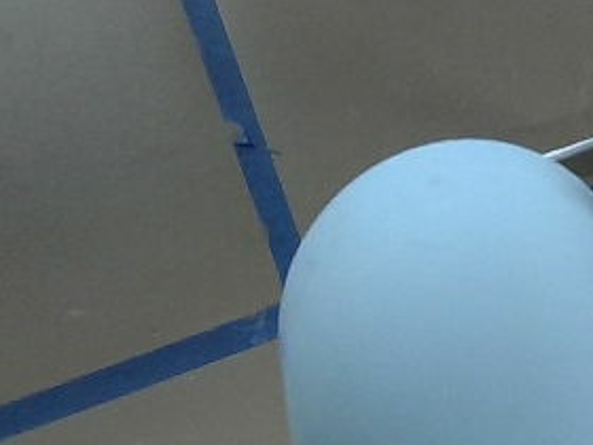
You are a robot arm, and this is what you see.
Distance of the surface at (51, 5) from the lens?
32 centimetres.
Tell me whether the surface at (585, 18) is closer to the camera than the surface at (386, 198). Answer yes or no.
No.
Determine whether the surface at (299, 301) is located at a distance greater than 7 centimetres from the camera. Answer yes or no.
Yes.
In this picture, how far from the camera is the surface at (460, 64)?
32 centimetres.
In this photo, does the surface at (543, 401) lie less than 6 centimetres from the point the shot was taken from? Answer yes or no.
No.
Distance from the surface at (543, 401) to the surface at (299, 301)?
6 centimetres.
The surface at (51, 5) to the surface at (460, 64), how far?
13 centimetres.
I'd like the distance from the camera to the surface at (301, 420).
16 centimetres.
